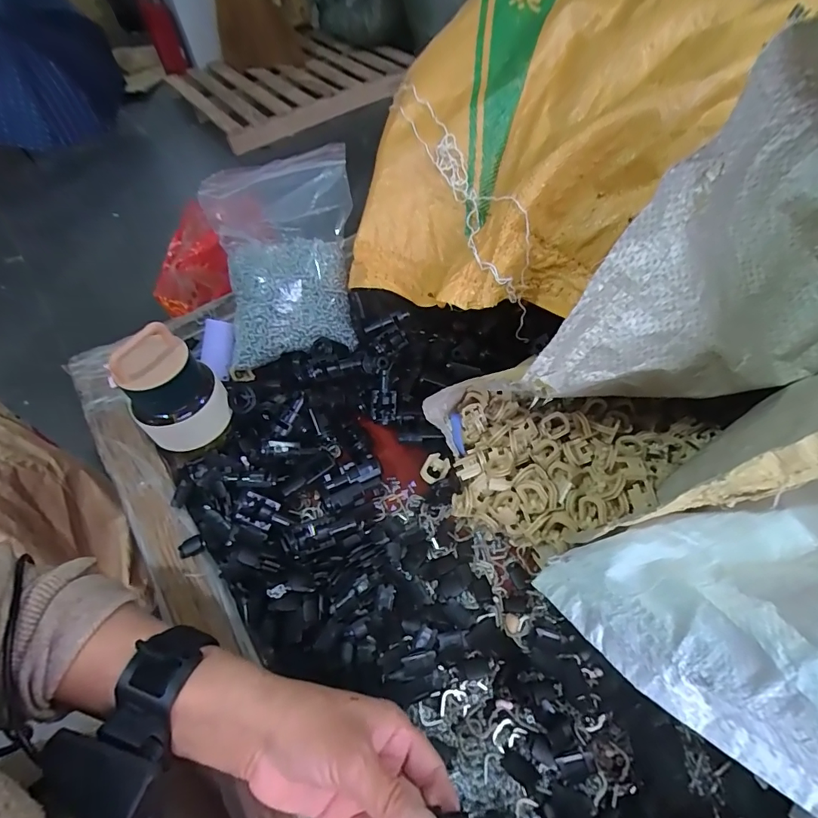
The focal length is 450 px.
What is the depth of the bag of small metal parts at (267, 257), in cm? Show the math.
Edges: (271, 162), (309, 349)
Physical span ≈ 19.4 cm
Apparent span = √((309 − 271)² + (349 − 162)²) = 191 px
Depth = focal length × physical span / apparent span = 450 × 19.4 / 191 = 45.7 cm
